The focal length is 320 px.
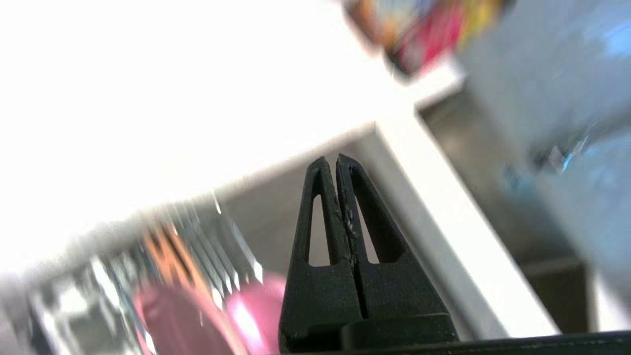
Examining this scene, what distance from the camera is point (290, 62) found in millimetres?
383

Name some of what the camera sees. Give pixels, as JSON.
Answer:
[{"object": "bowl", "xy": [251, 315]}, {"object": "plate", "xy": [182, 320]}]

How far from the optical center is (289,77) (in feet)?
1.236
